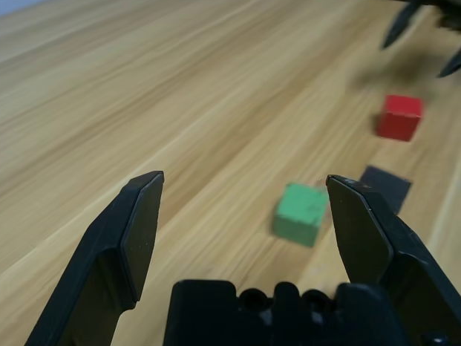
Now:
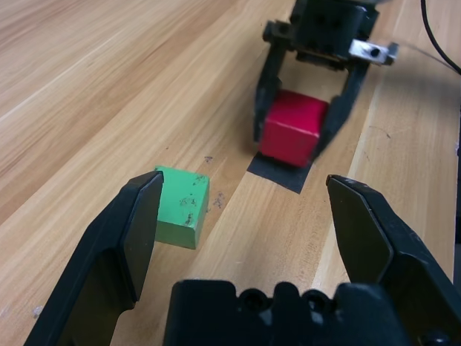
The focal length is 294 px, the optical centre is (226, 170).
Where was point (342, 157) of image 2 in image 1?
[439, 189]
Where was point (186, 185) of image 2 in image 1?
[311, 197]
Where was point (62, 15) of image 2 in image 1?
[200, 73]
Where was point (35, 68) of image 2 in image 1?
[185, 111]
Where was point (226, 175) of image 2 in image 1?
hidden
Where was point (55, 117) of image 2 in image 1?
[201, 146]
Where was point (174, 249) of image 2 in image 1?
[296, 247]
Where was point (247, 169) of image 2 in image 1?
hidden
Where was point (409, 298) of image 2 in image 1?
on the gripper
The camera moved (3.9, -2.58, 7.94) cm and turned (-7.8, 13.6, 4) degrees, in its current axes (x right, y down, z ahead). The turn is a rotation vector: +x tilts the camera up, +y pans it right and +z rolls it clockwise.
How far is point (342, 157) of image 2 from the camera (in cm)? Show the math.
Match in image 1: (439, 189)
Lens distortion: small
Without the rotation = (439, 189) rotated by (7.8, -13.6, -4) degrees = (347, 138)
Disparity in y = 138 - 157 = -19 px
Pixels from centre = 138 - 170 = -32 px
Depth = (focal length * move down - pixels from centre * move ahead) / disparity = (294 * (-2.58) - (-32) * 7.94) / (-19) = (-758.52 - (-254.08)) / (-19) = -504.44 / (-19) = 26.5 cm
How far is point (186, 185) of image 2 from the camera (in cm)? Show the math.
Match in image 1: (311, 197)
Lens distortion: small
Without the rotation = (311, 197) rotated by (7.8, -13.6, -4) degrees = (239, 153)
Disparity in x = 239 - 186 = 53 px
Pixels from centre = 239 - 226 = 13 px
Depth = (focal length * move right - pixels from centre * move ahead) / disparity = (294 * 3.9 - 13 * 7.94) / 53 = (1146.6 - 103.22) / 53 = 1043.38 / 53 = 19.7 cm
